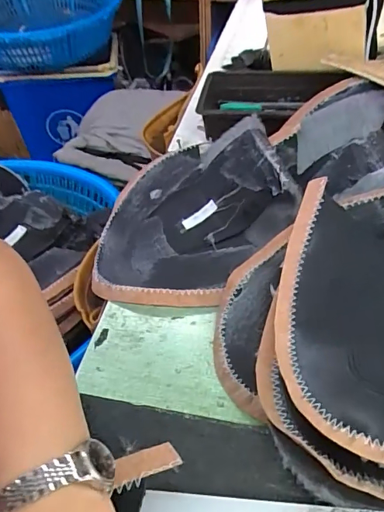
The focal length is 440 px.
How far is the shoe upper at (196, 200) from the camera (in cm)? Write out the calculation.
Edges: (262, 124), (101, 299)
Actual size ≈ 25.2 cm
Size in the image = sqrt((262 - 101)^2 + (299 - 124)^2) = 238 px
Distance from the camera = focal length * actual size / size in the image = 440 * 25.2 / 238 = 46.6 cm
